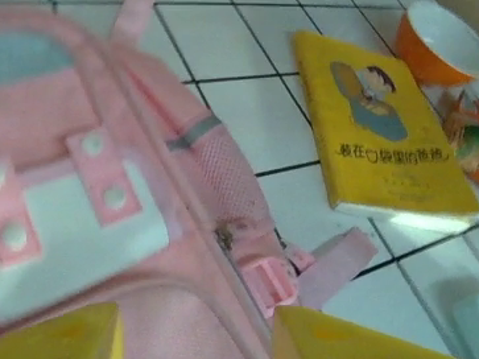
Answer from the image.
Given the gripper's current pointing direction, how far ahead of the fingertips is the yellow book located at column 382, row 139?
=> 37 centimeters
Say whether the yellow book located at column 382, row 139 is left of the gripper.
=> no
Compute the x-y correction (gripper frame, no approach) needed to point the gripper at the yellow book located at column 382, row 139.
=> right 18 centimeters, down 14 centimeters
